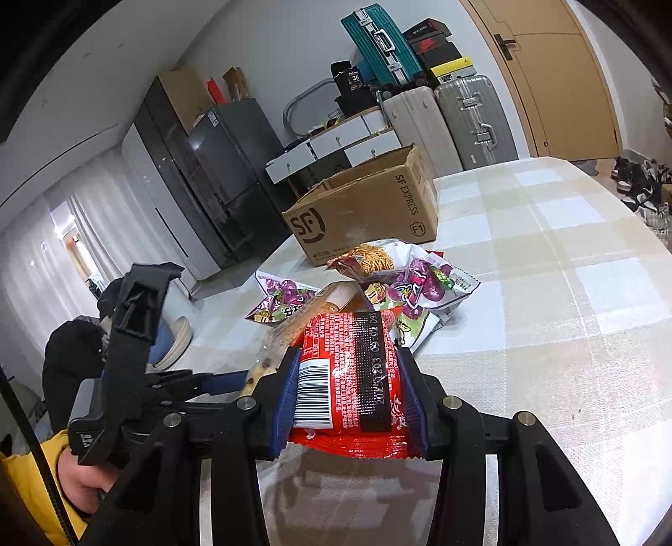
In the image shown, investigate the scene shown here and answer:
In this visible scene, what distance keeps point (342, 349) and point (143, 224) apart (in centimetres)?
394.3

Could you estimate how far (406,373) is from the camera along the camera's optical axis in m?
0.10

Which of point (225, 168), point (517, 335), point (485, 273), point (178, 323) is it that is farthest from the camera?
point (225, 168)

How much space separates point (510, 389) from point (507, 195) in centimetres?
32.3

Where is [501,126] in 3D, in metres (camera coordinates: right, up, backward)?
(0.900, 0.965, -1.082)

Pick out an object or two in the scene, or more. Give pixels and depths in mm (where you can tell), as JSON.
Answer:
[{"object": "dark fridge", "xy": [227, 156], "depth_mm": 1840}, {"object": "red snack packet", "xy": [349, 378], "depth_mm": 103}, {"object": "yellow sleeve", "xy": [43, 495]}]

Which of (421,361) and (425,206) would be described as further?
(425,206)

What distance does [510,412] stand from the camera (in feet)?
0.39

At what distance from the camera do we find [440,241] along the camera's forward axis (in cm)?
31.2

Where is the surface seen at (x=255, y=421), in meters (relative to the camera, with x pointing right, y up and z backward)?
(-0.029, -0.041, -0.071)

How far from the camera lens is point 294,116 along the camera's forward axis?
1882mm

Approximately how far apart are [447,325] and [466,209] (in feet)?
0.77

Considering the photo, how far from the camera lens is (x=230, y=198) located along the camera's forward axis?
2169 mm

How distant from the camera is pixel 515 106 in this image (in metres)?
1.26

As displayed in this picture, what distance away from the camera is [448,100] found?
3.677 feet

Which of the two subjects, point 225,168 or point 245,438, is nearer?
point 245,438

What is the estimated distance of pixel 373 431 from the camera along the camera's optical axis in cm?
8.9

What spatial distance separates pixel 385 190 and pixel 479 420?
11.18 inches
